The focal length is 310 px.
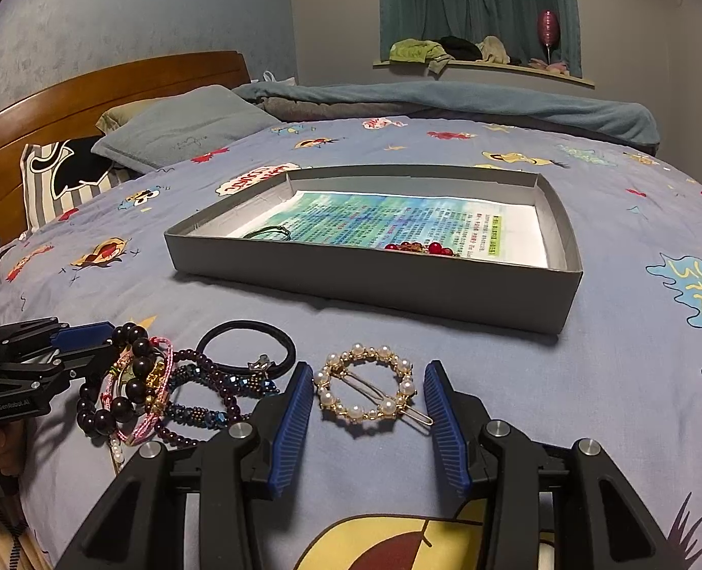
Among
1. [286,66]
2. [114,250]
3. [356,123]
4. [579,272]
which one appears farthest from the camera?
[286,66]

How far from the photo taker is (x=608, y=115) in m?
0.70

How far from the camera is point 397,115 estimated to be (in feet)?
3.53

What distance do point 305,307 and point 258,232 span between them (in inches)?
5.57

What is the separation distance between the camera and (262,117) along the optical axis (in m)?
1.16

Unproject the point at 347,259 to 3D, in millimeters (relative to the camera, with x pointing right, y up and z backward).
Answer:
(-2, 13, -156)

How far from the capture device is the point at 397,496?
8.9 centimetres

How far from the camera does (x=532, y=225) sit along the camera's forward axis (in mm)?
227

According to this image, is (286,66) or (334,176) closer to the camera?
(334,176)

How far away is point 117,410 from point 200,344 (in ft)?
0.21

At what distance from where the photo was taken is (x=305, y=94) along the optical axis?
1.18 metres

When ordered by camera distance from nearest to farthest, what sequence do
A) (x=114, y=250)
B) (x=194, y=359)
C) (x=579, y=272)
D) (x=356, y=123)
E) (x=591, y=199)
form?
(x=579, y=272), (x=194, y=359), (x=591, y=199), (x=114, y=250), (x=356, y=123)

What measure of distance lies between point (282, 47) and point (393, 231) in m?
2.48

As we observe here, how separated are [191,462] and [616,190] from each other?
0.52 metres

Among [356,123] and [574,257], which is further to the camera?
[356,123]

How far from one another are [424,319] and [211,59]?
192.8cm

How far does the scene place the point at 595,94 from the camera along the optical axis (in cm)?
137.6

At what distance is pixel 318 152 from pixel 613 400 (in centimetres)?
64.7

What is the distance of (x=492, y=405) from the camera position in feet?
0.35

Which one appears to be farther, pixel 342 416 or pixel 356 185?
pixel 356 185

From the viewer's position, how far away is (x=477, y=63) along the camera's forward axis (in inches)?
66.07

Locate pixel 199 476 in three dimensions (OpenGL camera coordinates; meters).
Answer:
(-0.040, -0.048, -0.062)

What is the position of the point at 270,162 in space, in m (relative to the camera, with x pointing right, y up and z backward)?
(-0.166, 0.251, -0.594)
